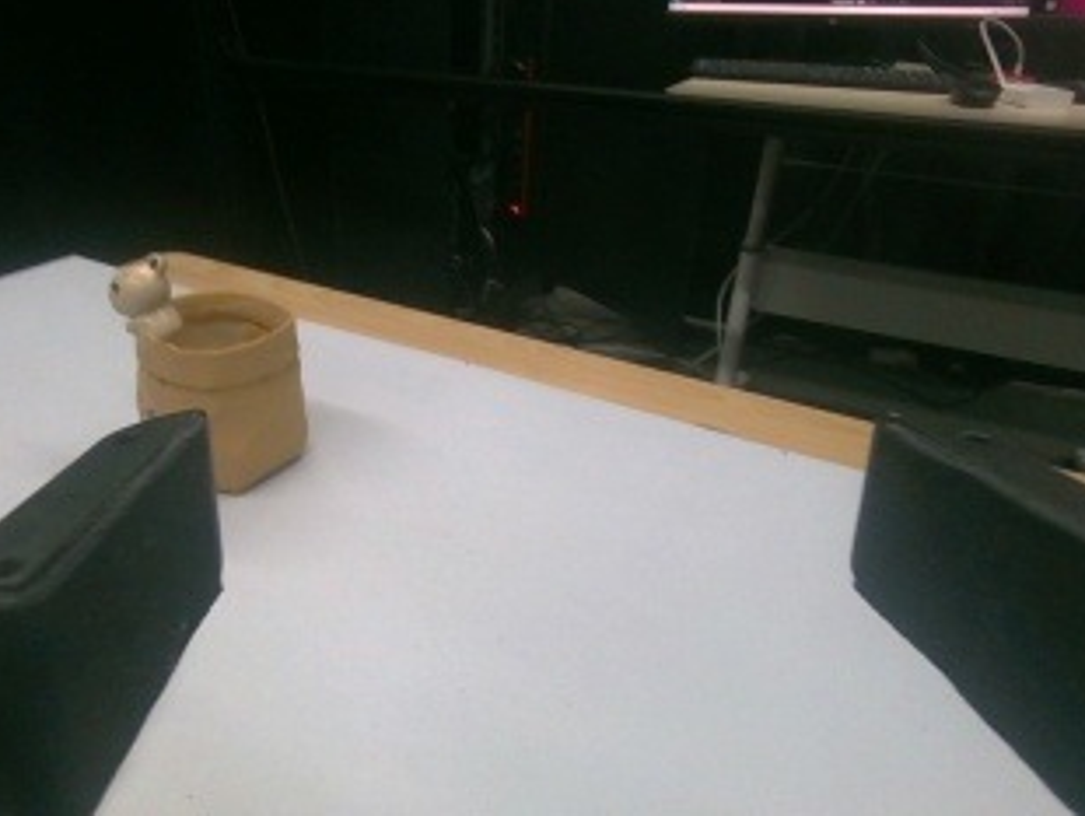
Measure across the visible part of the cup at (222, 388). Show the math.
Physical size ~ 10.5 cm
Opposite edges: (222, 292), (222, 492)
Apparent size = 492 - 292 = 200 px
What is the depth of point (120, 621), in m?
0.07
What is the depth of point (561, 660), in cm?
28.2
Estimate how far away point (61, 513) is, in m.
0.07
